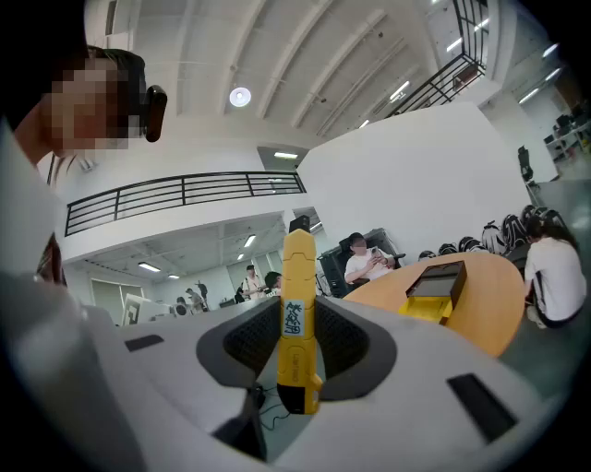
farther from viewpoint the spot at (333, 200) vs the spot at (258, 264) ... The spot at (258, 264).
farther from viewpoint the spot at (355, 256) vs the spot at (345, 218) ... The spot at (345, 218).
farther from viewpoint the spot at (343, 146) vs the spot at (220, 140) ... The spot at (220, 140).
measured depth of the spot at (350, 218) ... 314 centimetres.
straight-line distance the spot at (220, 140) to the spot at (355, 256) ... 503 centimetres.
distance between the spot at (345, 218) and the spot at (343, 146) ... 176 centimetres.
distance from the spot at (350, 218) to the spot at (333, 200) ... 63 centimetres.
